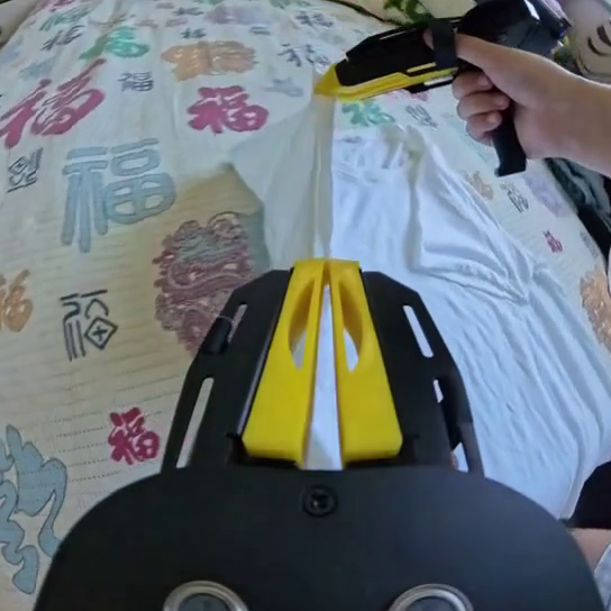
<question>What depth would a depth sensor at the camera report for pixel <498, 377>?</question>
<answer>It's about 284mm away.</answer>
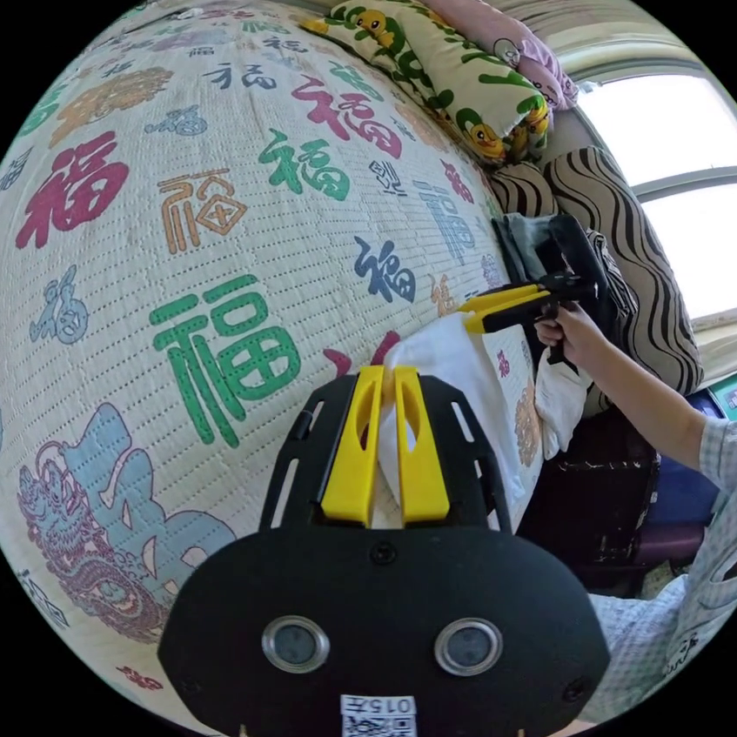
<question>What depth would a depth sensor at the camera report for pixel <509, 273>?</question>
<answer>It's about 455mm away.</answer>
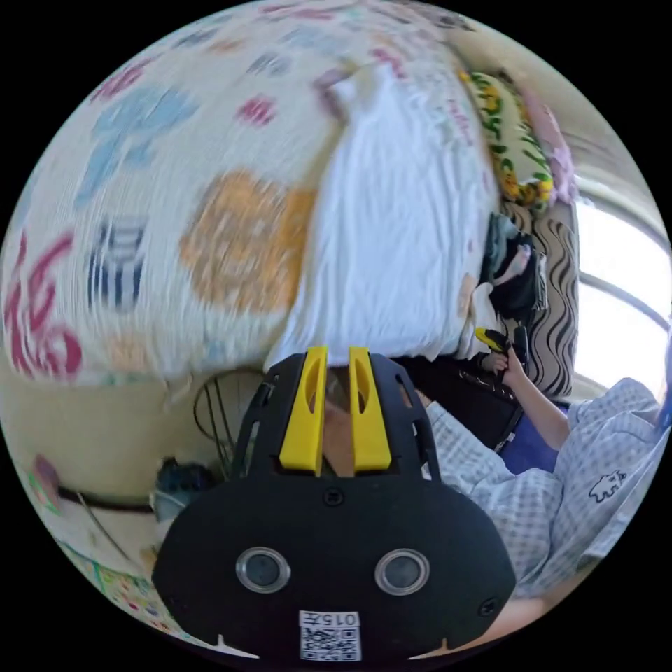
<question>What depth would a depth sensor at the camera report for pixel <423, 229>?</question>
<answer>It's about 297mm away.</answer>
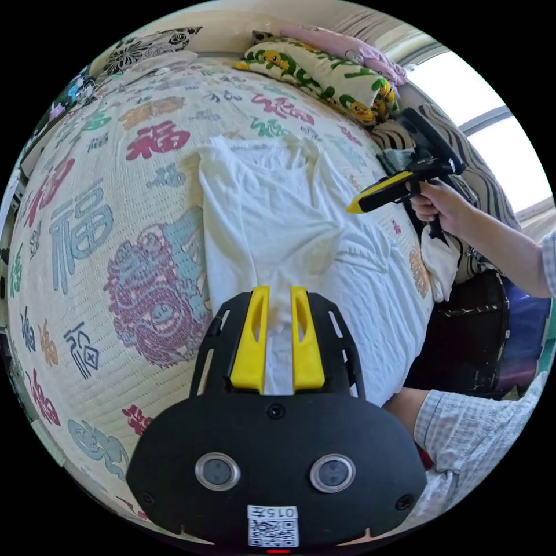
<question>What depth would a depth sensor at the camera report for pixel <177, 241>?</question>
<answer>It's about 146mm away.</answer>
